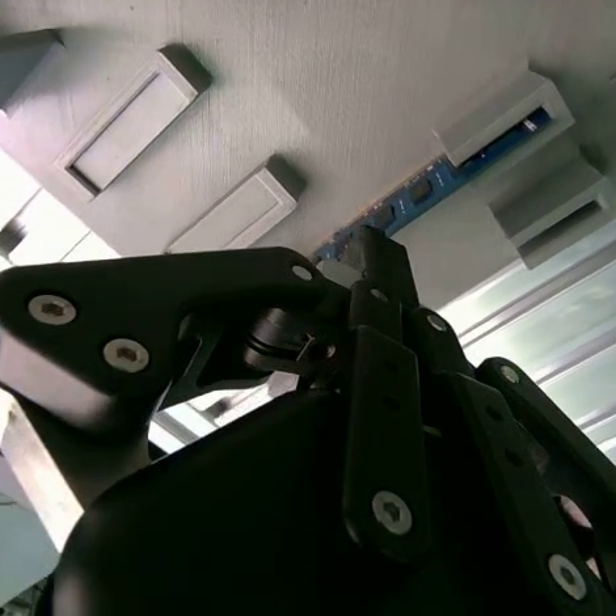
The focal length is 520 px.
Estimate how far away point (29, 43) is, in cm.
15.3
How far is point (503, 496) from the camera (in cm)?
7.8
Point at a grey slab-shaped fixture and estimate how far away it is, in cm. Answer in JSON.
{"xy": [172, 81], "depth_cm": 16.1}
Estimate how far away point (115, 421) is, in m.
0.074
